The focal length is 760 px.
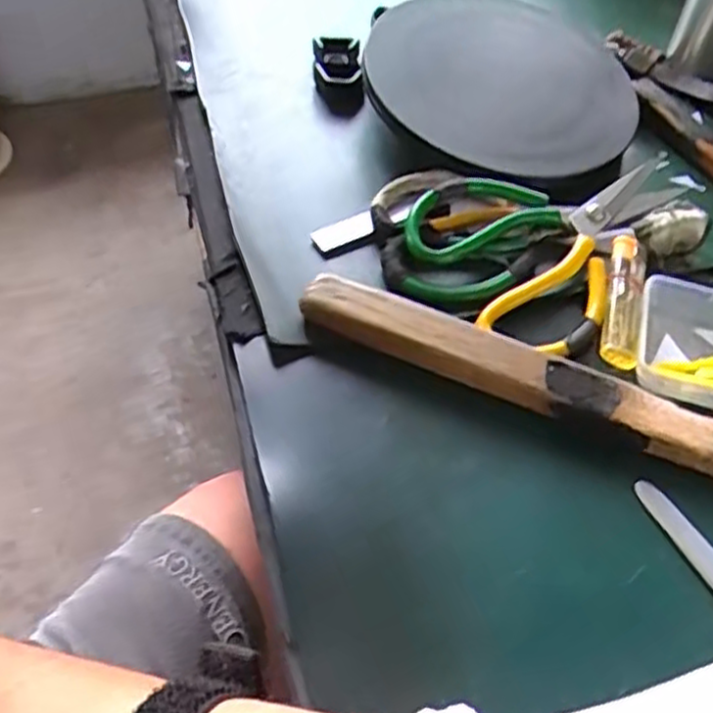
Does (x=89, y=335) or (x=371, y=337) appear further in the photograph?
(x=89, y=335)

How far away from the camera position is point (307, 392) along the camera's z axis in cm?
40.9

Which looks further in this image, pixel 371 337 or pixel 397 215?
pixel 397 215

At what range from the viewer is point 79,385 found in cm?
132.3

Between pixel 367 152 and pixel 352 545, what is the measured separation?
32.4cm

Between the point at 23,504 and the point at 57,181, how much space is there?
2.397 ft

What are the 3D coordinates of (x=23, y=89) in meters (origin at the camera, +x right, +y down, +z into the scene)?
(-0.691, -0.554, 1.585)

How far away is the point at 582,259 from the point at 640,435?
0.126 meters

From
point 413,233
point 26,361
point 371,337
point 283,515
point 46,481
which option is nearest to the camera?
point 283,515

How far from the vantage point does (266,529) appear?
0.369 m

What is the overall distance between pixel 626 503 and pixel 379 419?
0.132 m

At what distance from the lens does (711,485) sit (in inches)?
15.27

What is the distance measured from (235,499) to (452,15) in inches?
16.03

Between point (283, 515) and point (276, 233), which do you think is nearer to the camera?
point (283, 515)

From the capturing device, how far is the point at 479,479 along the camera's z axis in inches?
15.27

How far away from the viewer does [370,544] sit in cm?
37.1

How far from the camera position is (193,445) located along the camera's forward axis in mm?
1239

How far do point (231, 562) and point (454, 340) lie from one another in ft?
0.635

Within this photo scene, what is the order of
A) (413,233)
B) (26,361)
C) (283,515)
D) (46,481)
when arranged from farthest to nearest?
(26,361)
(46,481)
(413,233)
(283,515)

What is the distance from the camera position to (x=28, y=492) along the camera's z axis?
117.8 centimetres

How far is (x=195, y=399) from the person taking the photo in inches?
52.22

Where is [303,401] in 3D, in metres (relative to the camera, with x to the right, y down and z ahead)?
(-0.028, 0.024, 0.405)

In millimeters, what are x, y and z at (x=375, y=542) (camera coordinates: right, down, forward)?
(9, 90, 370)
